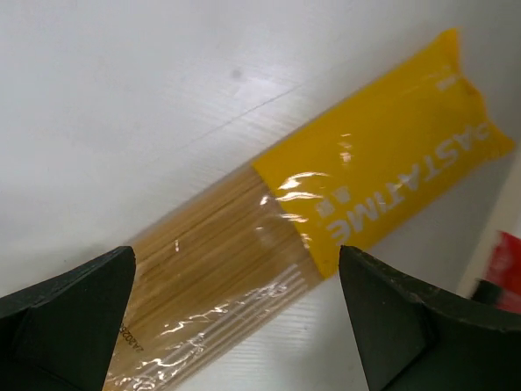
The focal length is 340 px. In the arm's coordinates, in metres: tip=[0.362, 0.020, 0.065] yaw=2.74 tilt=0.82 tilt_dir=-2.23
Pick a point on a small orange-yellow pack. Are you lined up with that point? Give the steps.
Small orange-yellow pack: at (258, 239)
Where the gripper would land if lowered vertically: (219, 239)
Gap right in the image: about 0.021 m
Gap up in the image: about -0.001 m
Image right, in the arm's axes = (cos(yaw), sin(yaw)) = (cos(2.74), sin(2.74)) = (-0.920, 0.391)
Image up, in the arm's axes = (-sin(yaw), cos(yaw)) = (-0.391, -0.920)
Move = gap right * image right + gap up * image up = 0.021 * (-0.920, 0.391) + (-0.001) * (-0.391, -0.920) = (-0.019, 0.009) m
Goal = tip + move = (0.362, 0.020) + (-0.019, 0.009) = (0.343, 0.029) m
Length of the move = sqrt((-0.019)^2 + 0.009^2) = 0.021 m
Lined up (within 0.02 m)? 0.021 >= 0.02, so no
